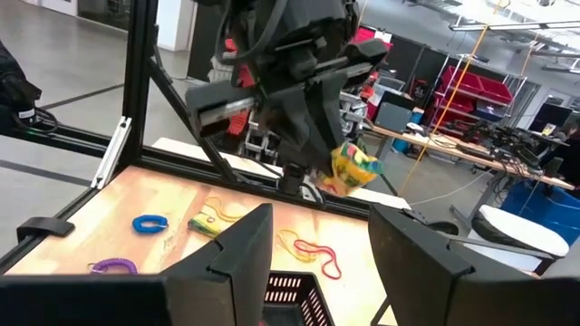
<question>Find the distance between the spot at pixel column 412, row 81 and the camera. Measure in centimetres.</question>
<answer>447.1 cm</answer>
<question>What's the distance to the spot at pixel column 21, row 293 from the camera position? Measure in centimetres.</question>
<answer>3.5 cm</answer>
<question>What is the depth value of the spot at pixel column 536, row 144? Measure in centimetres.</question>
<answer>255.7 cm</answer>
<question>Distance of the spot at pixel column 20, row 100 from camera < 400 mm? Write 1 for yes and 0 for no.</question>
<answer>0</answer>
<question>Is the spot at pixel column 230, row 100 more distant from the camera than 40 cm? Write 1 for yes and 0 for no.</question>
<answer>0</answer>
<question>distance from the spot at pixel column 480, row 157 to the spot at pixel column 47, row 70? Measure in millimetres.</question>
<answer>4310 mm</answer>
